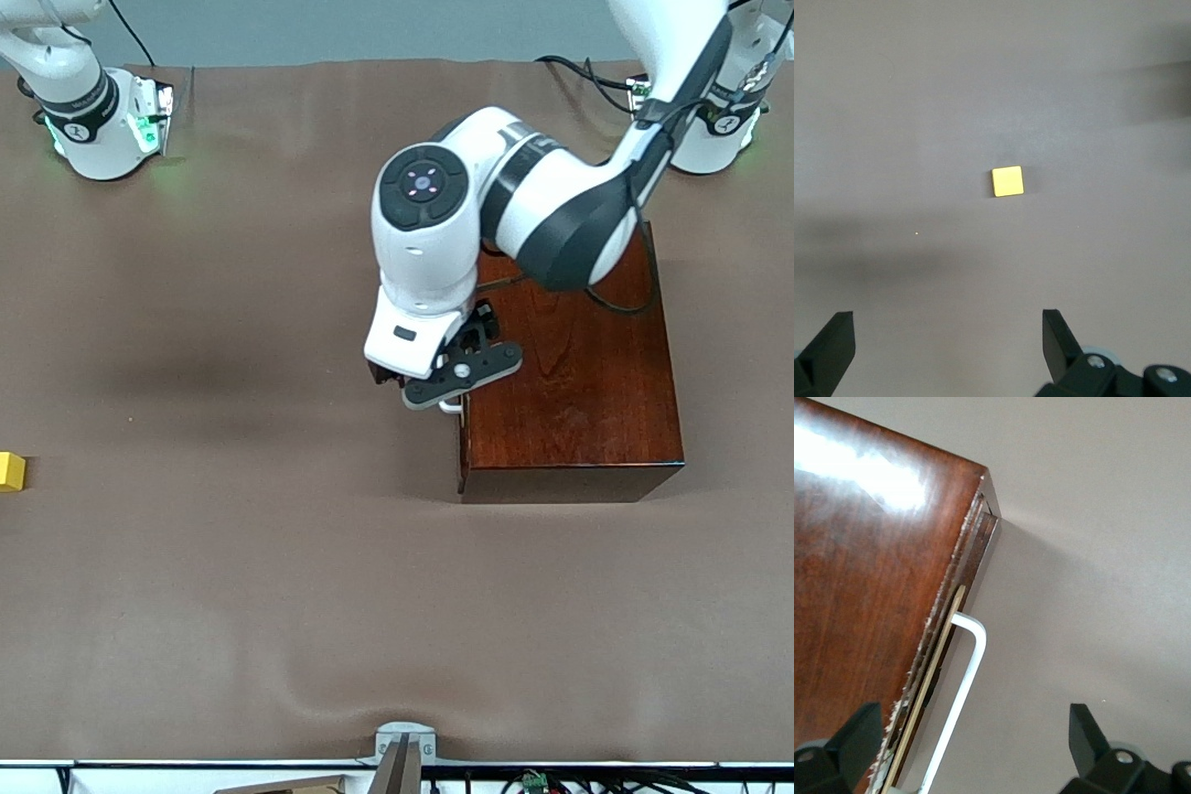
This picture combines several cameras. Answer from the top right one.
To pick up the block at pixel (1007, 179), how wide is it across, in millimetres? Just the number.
57

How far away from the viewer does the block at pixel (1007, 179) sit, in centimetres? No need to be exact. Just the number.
57

